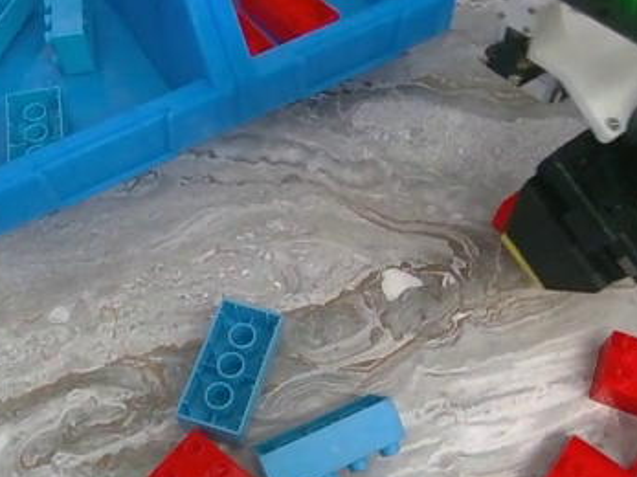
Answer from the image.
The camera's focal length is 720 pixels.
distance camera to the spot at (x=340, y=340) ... 36.9 centimeters.
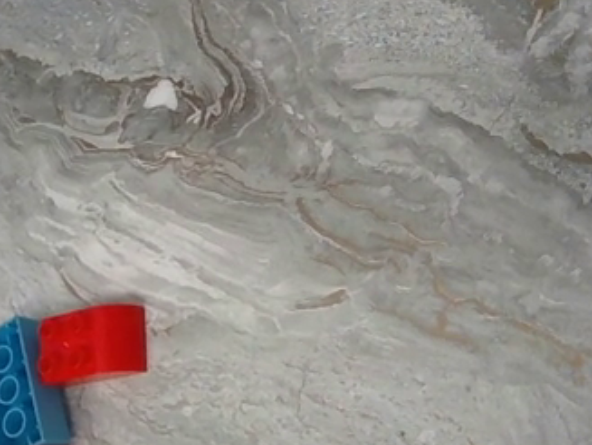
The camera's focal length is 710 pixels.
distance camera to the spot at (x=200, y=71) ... 37.5 centimeters.
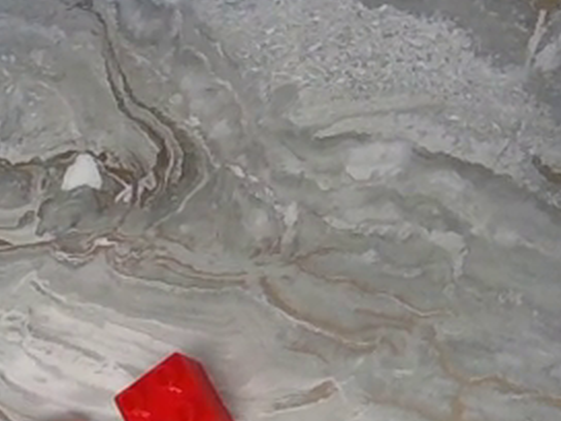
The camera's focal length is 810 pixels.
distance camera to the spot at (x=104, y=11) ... 39.2 centimeters.
